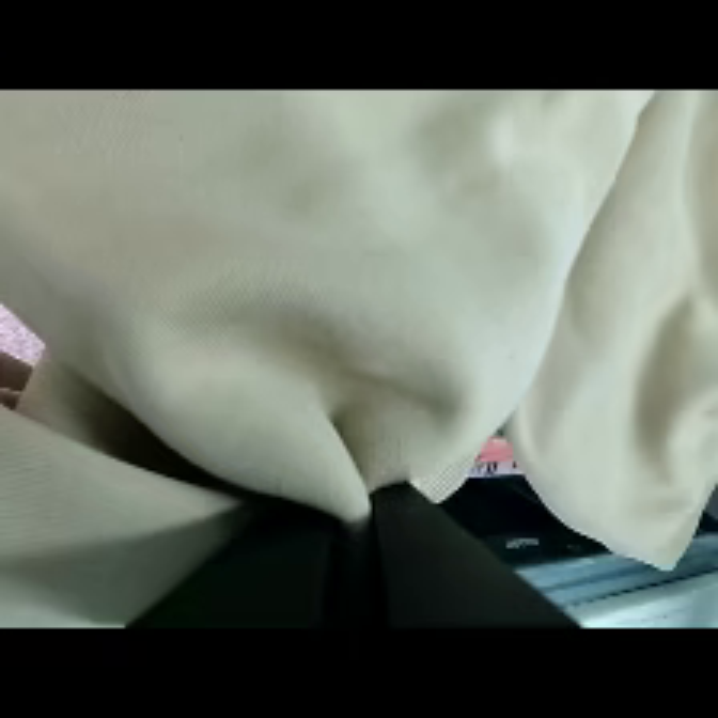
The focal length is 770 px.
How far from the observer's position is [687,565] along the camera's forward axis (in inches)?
22.30

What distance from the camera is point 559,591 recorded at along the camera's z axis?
479 mm

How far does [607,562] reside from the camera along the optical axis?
501mm

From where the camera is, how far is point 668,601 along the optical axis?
57.5 centimetres

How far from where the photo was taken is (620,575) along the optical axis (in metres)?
0.519
